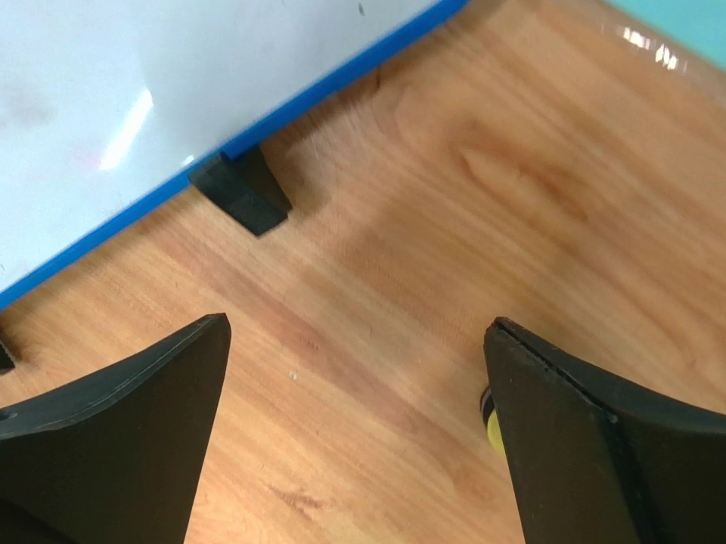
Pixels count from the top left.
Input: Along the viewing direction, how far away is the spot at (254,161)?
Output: The spot at (254,161) sits about 16.0 centimetres away.
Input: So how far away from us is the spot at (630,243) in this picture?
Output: 15.9 centimetres or so.
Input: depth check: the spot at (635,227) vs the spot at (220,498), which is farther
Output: the spot at (220,498)
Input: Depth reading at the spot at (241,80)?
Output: That's 15.5 centimetres.
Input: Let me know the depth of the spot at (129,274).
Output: The spot at (129,274) sits about 19.3 centimetres away.
